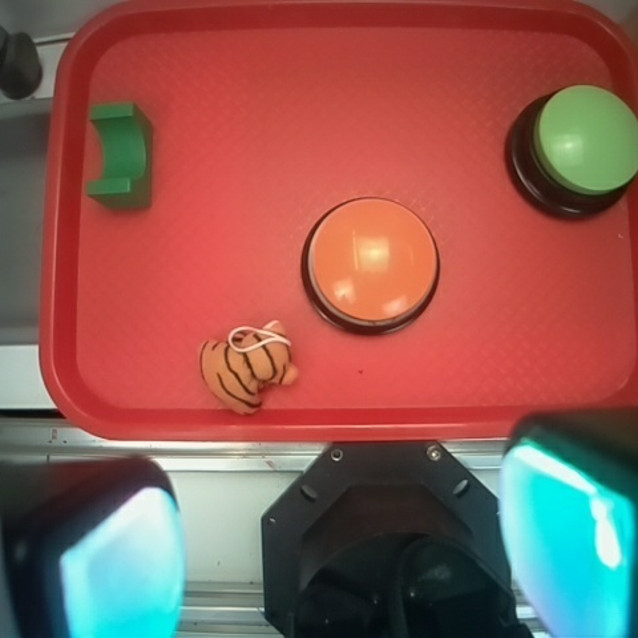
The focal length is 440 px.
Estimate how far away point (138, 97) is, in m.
0.294
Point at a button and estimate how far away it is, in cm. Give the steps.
Position in the image: (371, 262)
Edge pixels: (371, 197), (371, 332)
Apparent span = 332 - 197 = 135 px
True span ≈ 8.2 cm
Distance from the camera = focal length * true span / apparent span = 440 * 8.2 / 135 = 26.7 cm
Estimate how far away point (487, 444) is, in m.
0.281
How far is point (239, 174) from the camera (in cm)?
29.2
